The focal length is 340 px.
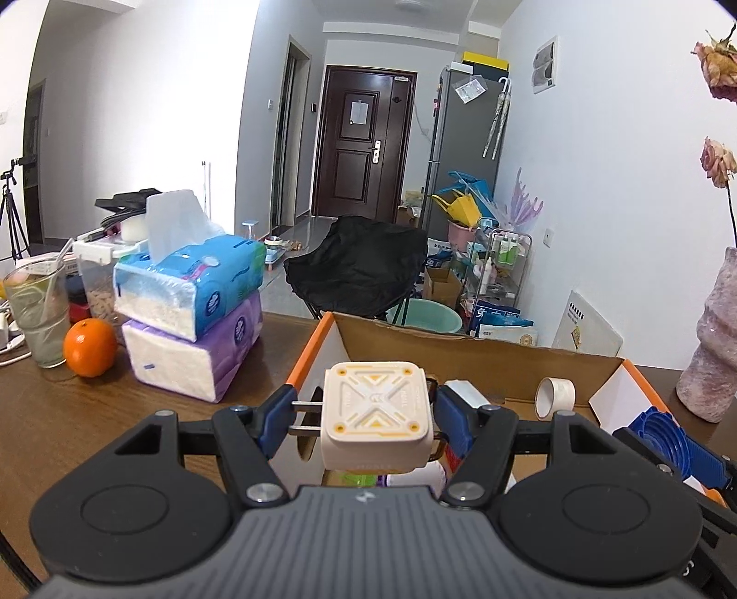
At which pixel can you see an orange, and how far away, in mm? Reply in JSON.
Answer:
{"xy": [90, 348], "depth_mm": 261}

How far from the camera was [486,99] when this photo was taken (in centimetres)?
233.6

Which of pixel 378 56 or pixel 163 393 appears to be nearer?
pixel 163 393

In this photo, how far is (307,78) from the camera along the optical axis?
10.797 ft

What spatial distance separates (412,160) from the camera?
4.212 meters

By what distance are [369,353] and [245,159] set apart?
8.602ft

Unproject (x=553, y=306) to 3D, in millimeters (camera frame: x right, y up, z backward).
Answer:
(870, 7, -1438)

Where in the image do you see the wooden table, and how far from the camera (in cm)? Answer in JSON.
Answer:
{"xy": [115, 408], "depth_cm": 25.0}

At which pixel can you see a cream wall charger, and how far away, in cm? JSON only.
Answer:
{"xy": [378, 415], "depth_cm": 12.1}

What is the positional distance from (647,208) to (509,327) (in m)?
0.896

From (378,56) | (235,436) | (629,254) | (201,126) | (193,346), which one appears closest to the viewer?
(235,436)

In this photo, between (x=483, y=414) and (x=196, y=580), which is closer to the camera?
(x=196, y=580)

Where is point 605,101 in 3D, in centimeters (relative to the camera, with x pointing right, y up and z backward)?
(99.0, 85.6, -97.6)

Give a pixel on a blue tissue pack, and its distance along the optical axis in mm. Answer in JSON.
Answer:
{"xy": [194, 284], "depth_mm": 246}

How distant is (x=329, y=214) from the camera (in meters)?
4.631

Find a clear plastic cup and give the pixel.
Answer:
[35, 314]

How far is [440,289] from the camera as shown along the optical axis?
211.3 centimetres

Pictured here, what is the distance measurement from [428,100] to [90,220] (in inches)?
165.13

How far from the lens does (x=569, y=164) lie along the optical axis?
4.444 ft

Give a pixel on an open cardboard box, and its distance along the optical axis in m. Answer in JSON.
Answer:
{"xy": [461, 355], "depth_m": 0.325}

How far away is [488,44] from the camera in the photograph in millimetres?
2584

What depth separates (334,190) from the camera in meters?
4.490

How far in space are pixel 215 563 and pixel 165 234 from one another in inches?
11.21
